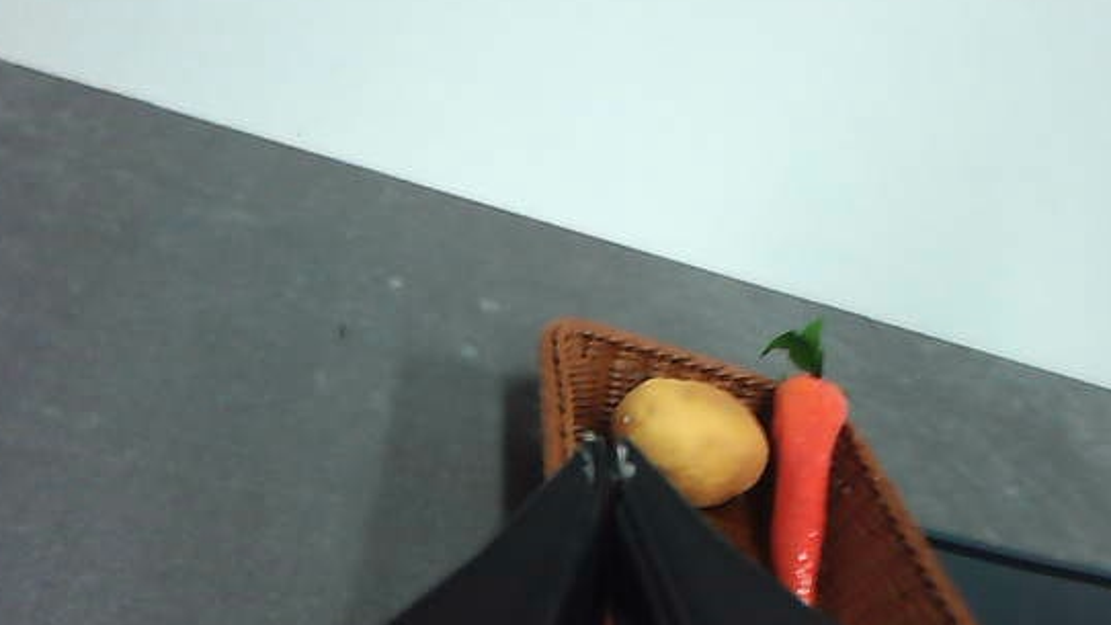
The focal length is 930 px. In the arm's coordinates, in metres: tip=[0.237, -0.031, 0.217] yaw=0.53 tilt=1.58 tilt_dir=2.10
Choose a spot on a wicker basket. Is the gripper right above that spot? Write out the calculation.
Wicker basket: pixel (884, 570)
Going straight down, the gripper lands: below the image
Offset right in the image ≈ 0.201 m
Offset up in the image ≈ 0.253 m
Image right, in the arm's axes = (cos(yaw), sin(yaw)) = (cos(0.53), sin(0.53)) = (0.863, 0.506)
Image up, in the arm's axes = (-sin(yaw), cos(yaw)) = (-0.506, 0.863)
Move = offset right × image right + offset up × image up = 0.201 × (0.863, 0.506) + 0.253 × (-0.506, 0.863) = (0.045, 0.320) m
Goal = tip + move = (0.237, -0.031) + (0.045, 0.320) = (0.282, 0.289) m
Distance to move = √(0.045² + 0.320²) = 0.323 m
Lined up (within 0.02 m)? 0.323 ≥ 0.02, so no
